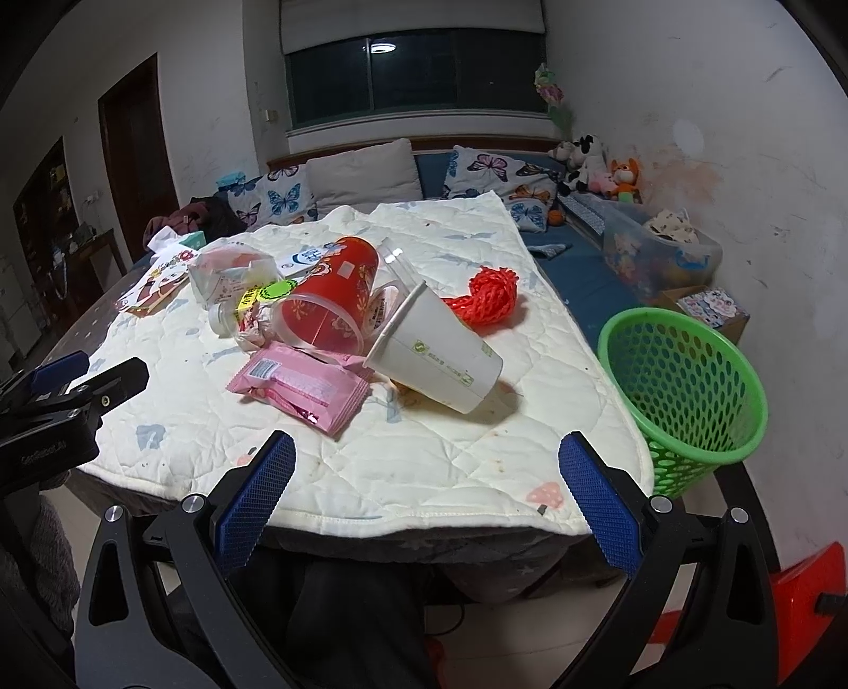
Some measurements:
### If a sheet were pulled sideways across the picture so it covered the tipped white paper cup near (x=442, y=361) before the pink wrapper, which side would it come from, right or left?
right

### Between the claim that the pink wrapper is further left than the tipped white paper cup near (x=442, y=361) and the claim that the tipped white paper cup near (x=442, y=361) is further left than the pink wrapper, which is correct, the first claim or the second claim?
the first claim

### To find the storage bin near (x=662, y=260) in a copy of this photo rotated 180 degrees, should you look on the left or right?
left

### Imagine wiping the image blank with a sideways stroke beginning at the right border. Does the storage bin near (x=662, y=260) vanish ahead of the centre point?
yes

